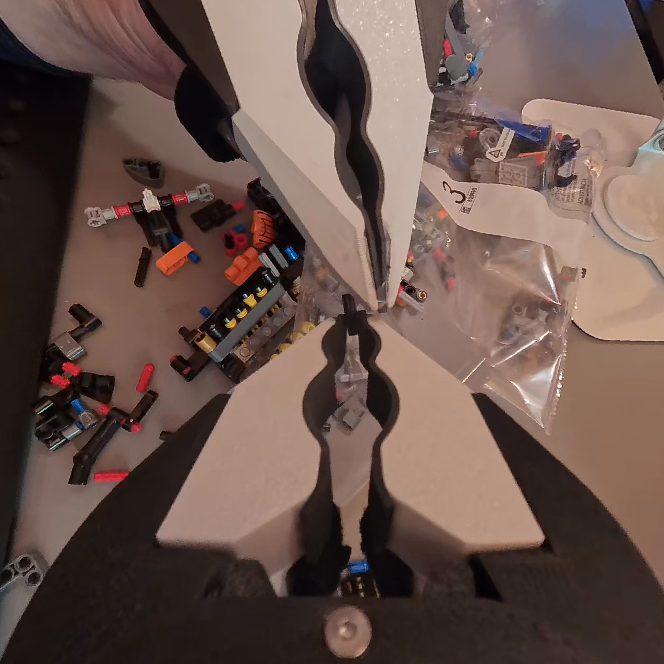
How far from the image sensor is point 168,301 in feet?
0.79

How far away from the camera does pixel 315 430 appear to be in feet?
0.29

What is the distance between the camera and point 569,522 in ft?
0.21

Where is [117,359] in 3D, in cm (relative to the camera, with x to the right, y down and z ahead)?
(-11.6, 1.6, 22.5)

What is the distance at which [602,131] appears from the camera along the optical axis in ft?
1.17

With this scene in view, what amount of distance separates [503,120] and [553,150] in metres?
0.05

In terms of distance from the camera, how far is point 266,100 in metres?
0.11

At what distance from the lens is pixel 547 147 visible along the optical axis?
12.29 inches

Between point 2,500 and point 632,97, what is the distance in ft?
1.87

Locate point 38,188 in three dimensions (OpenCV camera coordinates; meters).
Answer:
(-0.161, -0.078, 0.235)

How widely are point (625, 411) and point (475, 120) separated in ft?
0.79

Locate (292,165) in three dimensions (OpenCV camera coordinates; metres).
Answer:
(-0.010, -0.045, 0.112)

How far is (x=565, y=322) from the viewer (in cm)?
24.0

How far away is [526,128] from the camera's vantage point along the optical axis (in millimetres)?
313

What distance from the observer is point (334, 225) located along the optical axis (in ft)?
0.38

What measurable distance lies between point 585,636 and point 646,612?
0.01 meters

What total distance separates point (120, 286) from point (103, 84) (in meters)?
0.15

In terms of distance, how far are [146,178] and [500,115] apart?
0.923 feet
